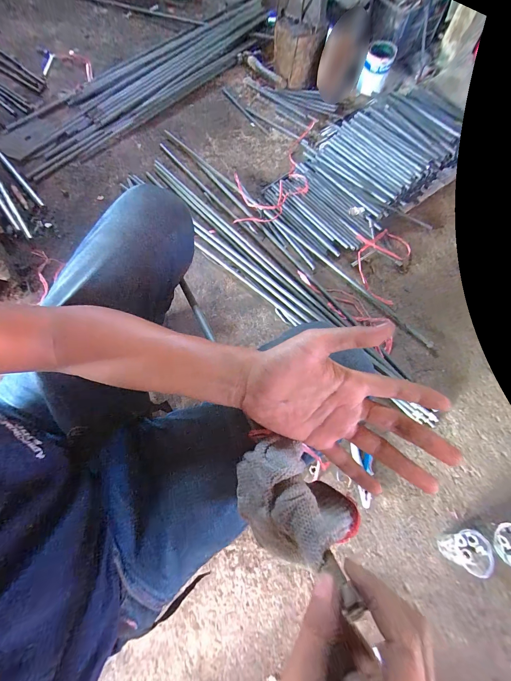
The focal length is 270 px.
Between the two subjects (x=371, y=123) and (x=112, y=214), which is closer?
(x=112, y=214)

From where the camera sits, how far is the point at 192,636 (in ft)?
1.82

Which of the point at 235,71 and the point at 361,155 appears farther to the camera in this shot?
the point at 235,71

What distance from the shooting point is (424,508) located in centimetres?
63.3

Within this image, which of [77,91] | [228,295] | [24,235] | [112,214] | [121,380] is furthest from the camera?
[77,91]

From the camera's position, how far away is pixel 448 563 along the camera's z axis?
0.60m

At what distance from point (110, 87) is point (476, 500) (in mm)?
1801

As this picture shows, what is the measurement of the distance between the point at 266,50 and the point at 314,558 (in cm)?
160.3

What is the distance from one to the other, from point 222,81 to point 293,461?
1489mm

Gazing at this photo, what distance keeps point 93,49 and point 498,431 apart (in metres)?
2.45

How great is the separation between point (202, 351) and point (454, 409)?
0.76 m

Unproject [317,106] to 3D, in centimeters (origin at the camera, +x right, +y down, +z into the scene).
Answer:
(24.0, -89.8, 103.7)

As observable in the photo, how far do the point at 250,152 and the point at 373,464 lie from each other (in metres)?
1.13

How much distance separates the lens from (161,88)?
1.06m

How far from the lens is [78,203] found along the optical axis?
94.3 centimetres

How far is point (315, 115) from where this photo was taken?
3.483 feet

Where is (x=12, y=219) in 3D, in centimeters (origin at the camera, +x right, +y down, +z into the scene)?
(-80.1, -40.1, 89.1)

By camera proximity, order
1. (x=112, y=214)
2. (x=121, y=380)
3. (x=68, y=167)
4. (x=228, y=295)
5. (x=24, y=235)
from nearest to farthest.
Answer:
(x=121, y=380), (x=112, y=214), (x=228, y=295), (x=24, y=235), (x=68, y=167)

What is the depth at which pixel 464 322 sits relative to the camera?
765 millimetres

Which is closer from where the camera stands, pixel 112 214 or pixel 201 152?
pixel 112 214

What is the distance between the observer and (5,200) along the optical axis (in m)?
0.93

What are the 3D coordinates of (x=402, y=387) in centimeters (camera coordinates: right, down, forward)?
(12.5, 4.0, 22.9)

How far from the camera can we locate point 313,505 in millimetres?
206
